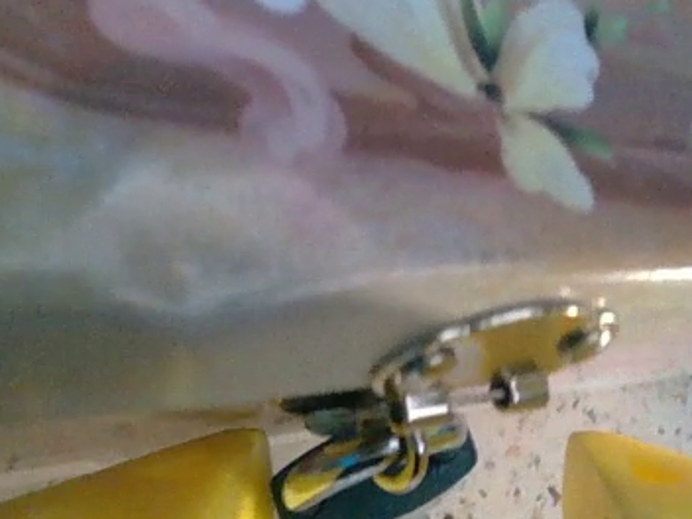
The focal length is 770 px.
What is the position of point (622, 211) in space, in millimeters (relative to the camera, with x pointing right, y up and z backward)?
(22, 4, -59)

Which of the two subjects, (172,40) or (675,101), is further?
(675,101)

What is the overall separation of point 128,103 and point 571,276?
0.033 m

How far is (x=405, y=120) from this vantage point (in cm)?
5.3

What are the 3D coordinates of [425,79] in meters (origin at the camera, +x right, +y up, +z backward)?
(0.006, 0.013, -0.055)

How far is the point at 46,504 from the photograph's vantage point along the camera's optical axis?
7.6 cm

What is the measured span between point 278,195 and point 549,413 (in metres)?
0.122

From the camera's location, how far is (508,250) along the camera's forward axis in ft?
0.174

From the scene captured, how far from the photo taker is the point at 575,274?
0.056 m

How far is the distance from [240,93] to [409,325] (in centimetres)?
2.1

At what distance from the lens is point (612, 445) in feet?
0.275

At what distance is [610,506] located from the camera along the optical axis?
0.075 meters

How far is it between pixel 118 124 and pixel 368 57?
0.018 metres

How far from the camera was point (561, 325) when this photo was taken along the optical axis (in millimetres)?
61

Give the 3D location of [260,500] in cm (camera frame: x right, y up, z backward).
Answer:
(-1.0, -2.8, -9.3)

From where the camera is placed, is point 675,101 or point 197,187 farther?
point 675,101

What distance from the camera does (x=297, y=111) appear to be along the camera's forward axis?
1.93 inches

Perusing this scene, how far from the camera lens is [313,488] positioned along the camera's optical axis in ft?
0.282

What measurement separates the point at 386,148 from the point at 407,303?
0.035 ft
